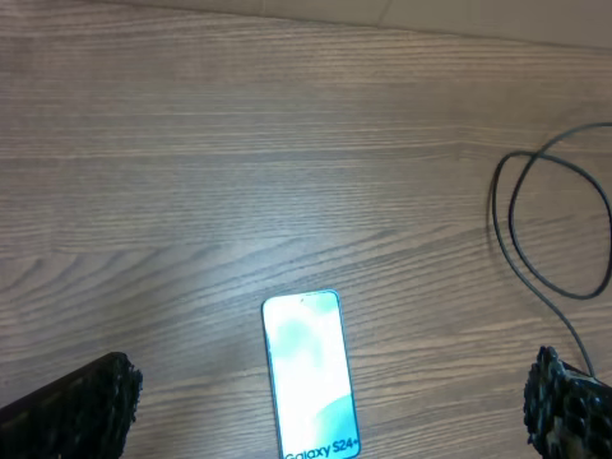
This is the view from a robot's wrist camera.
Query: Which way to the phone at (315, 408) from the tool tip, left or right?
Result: left
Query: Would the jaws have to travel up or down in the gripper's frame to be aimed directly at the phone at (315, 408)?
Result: down
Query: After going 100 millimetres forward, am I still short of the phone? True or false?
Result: true
